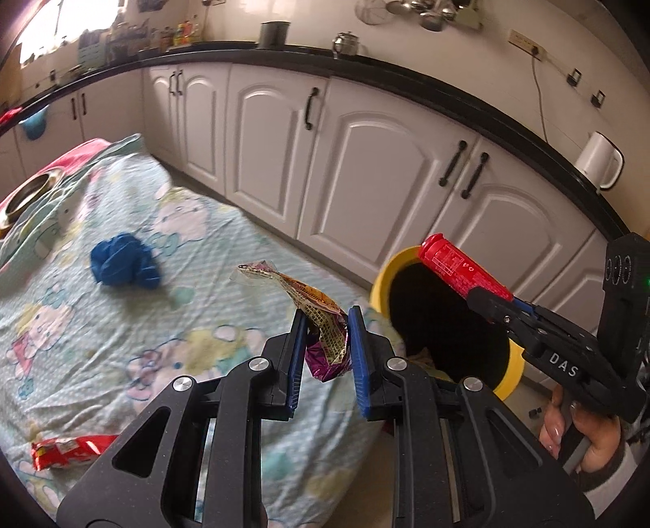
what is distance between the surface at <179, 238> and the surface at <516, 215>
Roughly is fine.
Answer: 659 mm
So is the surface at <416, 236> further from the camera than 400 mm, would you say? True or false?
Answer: true
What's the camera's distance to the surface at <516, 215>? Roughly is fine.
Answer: 462 mm
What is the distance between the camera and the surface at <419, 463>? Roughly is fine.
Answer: 37 mm
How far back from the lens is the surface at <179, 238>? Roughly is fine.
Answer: 230 mm
